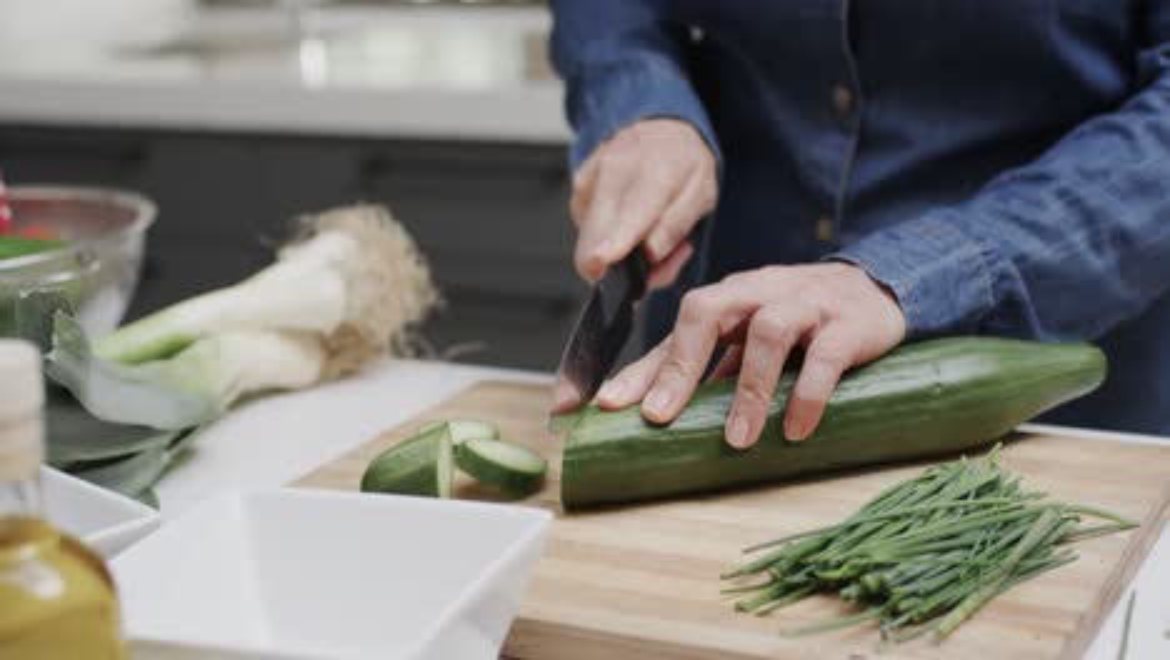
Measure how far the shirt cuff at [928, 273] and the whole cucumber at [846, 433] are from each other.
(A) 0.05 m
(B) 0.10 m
B
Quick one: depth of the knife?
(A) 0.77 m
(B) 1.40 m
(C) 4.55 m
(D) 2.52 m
B
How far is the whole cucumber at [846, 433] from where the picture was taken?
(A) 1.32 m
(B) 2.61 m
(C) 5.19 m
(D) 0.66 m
A
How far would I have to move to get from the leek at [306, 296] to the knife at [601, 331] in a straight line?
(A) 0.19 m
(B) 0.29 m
A
